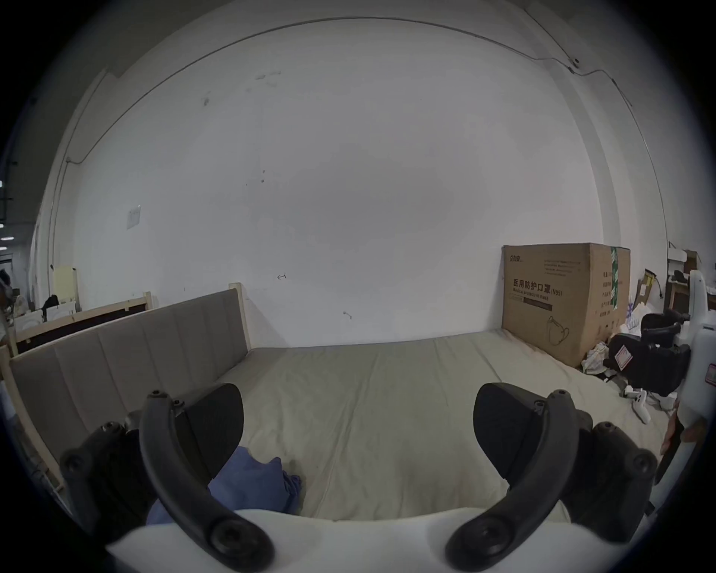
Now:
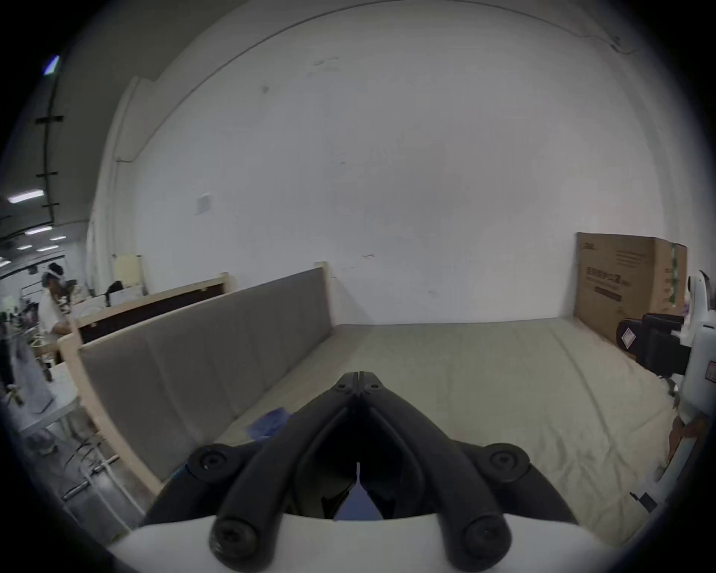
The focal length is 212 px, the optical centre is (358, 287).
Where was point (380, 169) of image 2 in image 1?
[296, 188]
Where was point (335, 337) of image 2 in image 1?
[247, 361]
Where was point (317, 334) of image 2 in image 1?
[229, 358]
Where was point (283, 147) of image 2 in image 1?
[208, 163]
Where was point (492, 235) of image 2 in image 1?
[408, 253]
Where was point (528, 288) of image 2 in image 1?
[449, 304]
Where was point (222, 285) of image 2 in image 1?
[144, 306]
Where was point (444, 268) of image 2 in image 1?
[357, 288]
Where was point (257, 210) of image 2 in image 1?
[179, 227]
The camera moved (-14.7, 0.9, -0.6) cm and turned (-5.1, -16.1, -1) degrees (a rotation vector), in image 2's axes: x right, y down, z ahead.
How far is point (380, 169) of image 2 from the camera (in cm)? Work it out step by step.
Same point in image 1: (296, 188)
Lens distortion: too large to triangulate
Depth ≈ 100.3 cm
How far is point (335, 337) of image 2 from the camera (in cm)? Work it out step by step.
Same point in image 1: (247, 361)
Lens distortion: too large to triangulate
Depth ≈ 106.5 cm
